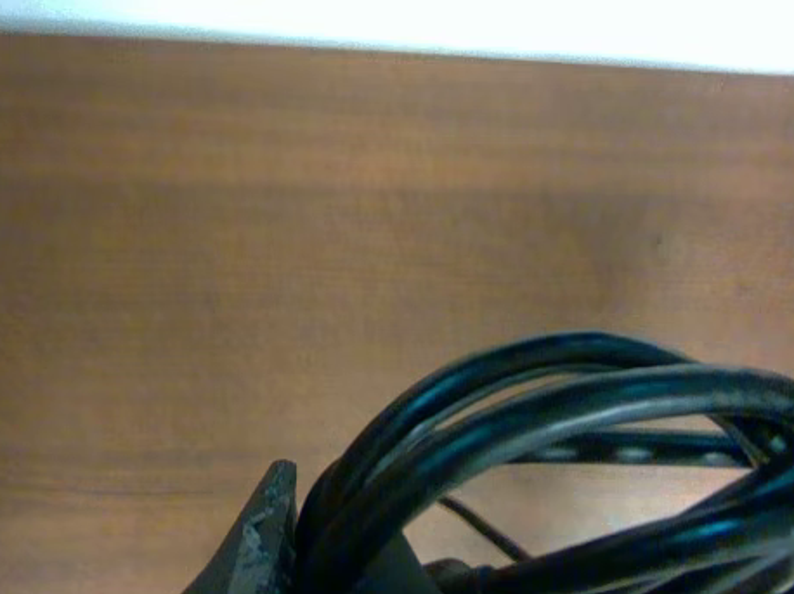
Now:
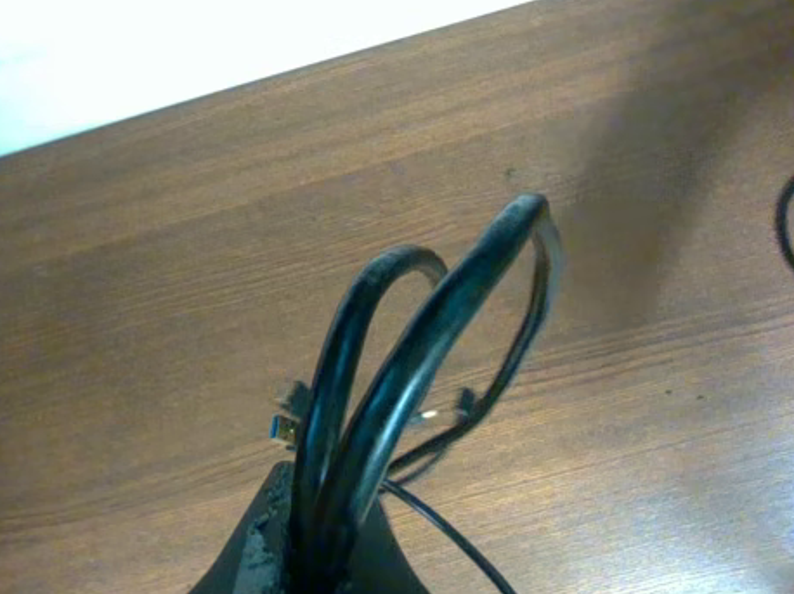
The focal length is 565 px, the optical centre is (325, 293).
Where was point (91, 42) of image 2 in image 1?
out of view
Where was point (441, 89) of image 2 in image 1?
[608, 128]
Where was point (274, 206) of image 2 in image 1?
[414, 198]
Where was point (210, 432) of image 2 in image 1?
[298, 431]
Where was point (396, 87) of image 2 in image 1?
[564, 110]
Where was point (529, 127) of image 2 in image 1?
[685, 199]
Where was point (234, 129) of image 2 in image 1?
[387, 96]
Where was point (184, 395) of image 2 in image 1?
[276, 382]
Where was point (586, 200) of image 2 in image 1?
[724, 291]
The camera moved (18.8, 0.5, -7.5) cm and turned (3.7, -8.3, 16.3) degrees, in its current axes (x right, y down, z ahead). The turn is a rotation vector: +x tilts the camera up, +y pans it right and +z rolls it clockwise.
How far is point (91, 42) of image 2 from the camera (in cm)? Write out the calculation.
Match in image 1: out of view, so can't triangulate
Estimated depth ≈ 54.1 cm
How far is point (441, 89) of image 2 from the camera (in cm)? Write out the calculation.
Match in image 1: (608, 128)
Lens distortion: small
Without the rotation = (608, 128) rotated by (-3.7, 8.3, -16.3) degrees = (652, 66)
Parallax in x = 652 − 441 = 211 px
Pixels from centre = 652 − 325 = 327 px
Depth = (focal length × move right − pixels from centre × move ahead) ÷ parallax = (565 × 18.8 − 327 × (-7.5)) ÷ 211 = (10622 − (-2452.5)) ÷ 211 = 13074.5 ÷ 211 = 62.0 cm
